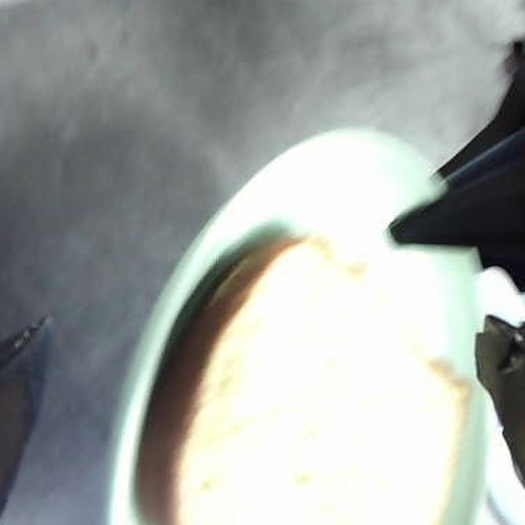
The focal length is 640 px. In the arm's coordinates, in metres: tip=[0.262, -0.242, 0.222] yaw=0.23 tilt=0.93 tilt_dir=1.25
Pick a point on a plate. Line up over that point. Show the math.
Plate: pixel (160, 350)
Where the gripper would land: (224, 351)
Gap right in the image ~ -0.014 m
Gap up in the image ~ -0.001 m
Image right, in the arm's axes = (cos(yaw), sin(yaw)) = (cos(0.23), sin(0.23)) = (0.974, 0.228)
Image up, in the arm's axes = (-sin(yaw), cos(yaw)) = (-0.228, 0.974)
Move = gap right * image right + gap up * image up = -0.014 * (0.974, 0.228) + (-0.001) * (-0.228, 0.974) = (-0.013, -0.004) m
Target = tip + move = (0.262, -0.242) + (-0.013, -0.004) = (0.249, -0.246) m
Length of the move = sqrt((-0.013)**2 + (-0.004)**2) = 0.014 m
Lined up to begin with (within 0.02 m)? 0.014 < 0.02, so yes
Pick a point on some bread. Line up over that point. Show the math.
Bread: pixel (315, 422)
Where the gripper would land: (224, 351)
Gap right in the image ~ 0.032 m
Gap up in the image ~ -0.014 m
Image right, in the arm's axes = (cos(yaw), sin(yaw)) = (cos(0.23), sin(0.23)) = (0.974, 0.228)
Image up, in the arm's axes = (-sin(yaw), cos(yaw)) = (-0.228, 0.974)
Move = gap right * image right + gap up * image up = 0.032 * (0.974, 0.228) + (-0.014) * (-0.228, 0.974) = (0.034, -0.006) m
Target = tip + move = (0.262, -0.242) + (0.034, -0.006) = (0.296, -0.248) m
Length of the move = sqrt(0.034**2 + (-0.006)**2) = 0.035 m
Lined up to begin with (within 0.02 m)? 0.035 >= 0.02, so no
